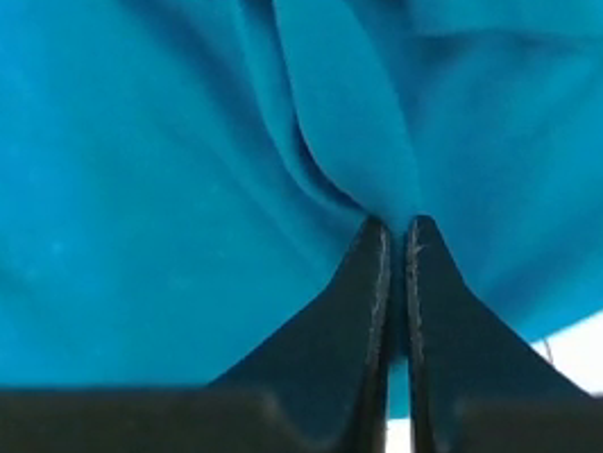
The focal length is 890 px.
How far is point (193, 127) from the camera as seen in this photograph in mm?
171

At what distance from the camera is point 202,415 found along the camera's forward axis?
0.035 meters

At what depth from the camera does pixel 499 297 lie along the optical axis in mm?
183

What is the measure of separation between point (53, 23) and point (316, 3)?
50mm

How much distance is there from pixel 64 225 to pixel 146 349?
0.030 metres

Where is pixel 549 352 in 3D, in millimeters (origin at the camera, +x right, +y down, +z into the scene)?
(55, 28, 198)

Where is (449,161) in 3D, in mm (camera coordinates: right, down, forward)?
(29, -13, 173)

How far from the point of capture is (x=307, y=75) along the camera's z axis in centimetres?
15.4

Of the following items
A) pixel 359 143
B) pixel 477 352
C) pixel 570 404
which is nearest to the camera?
pixel 570 404

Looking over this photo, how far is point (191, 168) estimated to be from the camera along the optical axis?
6.93 inches

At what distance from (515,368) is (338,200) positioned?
8.2cm

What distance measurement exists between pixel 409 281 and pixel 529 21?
2.80 inches

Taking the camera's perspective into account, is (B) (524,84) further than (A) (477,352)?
Yes

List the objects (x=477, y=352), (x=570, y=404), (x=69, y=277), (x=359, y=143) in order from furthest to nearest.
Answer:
(x=69, y=277) > (x=359, y=143) > (x=477, y=352) > (x=570, y=404)

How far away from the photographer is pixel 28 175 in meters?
0.179

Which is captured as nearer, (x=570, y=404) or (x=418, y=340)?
(x=570, y=404)

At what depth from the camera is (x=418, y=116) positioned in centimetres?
17.1

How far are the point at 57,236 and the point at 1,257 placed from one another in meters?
0.012

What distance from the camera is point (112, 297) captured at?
0.187 m

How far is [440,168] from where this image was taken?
173 millimetres

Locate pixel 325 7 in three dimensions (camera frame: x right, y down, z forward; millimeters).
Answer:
(4, -38, 153)

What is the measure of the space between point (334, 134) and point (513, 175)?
42 millimetres
